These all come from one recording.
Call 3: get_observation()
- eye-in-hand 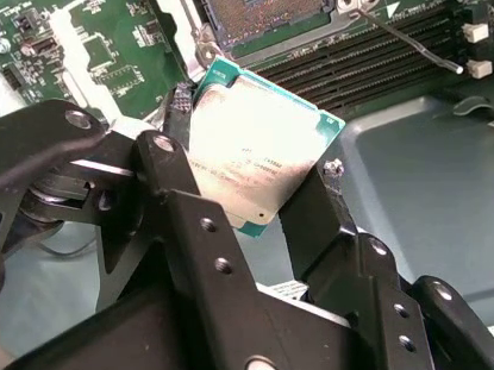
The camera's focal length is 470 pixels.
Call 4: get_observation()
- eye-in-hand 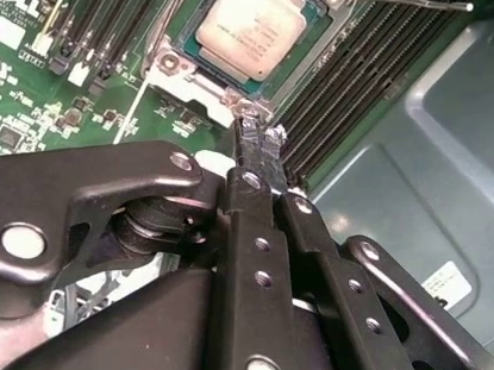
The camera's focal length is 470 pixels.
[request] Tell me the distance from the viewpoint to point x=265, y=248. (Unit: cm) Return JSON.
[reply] {"estimate_cm": 9.7}
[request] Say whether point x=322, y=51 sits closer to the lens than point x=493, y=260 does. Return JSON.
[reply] {"estimate": false}
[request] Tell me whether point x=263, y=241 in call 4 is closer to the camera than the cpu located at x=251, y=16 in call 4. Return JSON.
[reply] {"estimate": true}
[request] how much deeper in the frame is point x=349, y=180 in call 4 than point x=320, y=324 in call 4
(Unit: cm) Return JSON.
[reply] {"estimate_cm": 17.2}
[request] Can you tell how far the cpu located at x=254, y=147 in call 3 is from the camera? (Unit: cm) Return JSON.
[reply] {"estimate_cm": 14.5}
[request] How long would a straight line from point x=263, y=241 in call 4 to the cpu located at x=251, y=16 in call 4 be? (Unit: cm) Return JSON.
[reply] {"estimate_cm": 15.0}
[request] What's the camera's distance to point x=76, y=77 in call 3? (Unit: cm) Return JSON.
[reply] {"estimate_cm": 19.2}
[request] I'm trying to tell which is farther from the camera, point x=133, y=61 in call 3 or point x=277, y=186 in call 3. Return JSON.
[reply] {"estimate": "point x=133, y=61 in call 3"}
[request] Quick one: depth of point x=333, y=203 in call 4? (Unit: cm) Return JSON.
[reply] {"estimate_cm": 26.9}
